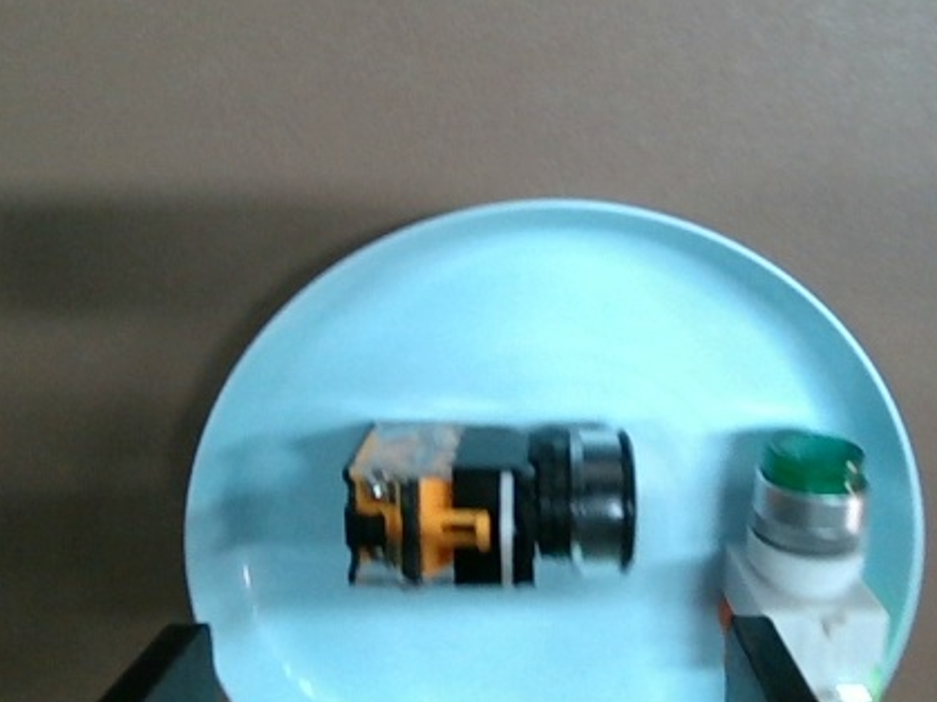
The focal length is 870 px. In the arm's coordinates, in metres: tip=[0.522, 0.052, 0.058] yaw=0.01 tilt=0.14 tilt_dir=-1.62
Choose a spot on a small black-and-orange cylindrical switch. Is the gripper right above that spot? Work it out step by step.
Small black-and-orange cylindrical switch: pixel (490, 504)
Where the gripper would land: (486, 551)
Offset right in the image ~ 0.001 m
Offset up in the image ~ 0.011 m
Image right, in the arm's axes = (cos(yaw), sin(yaw)) = (cos(0.01), sin(0.01)) = (1.000, 0.010)
Image up, in the arm's axes = (-sin(yaw), cos(yaw)) = (-0.010, 1.000)
Move = offset right * image right + offset up * image up = 0.001 * (1.000, 0.010) + 0.011 * (-0.010, 1.000) = (0.001, 0.011) m
Target = tip + move = (0.522, 0.052) + (0.001, 0.011) = (0.523, 0.063) m
Length of the move = sqrt(0.001**2 + 0.011**2) = 0.011 m
Lined up (within 0.02 m)? 0.011 < 0.02, so yes
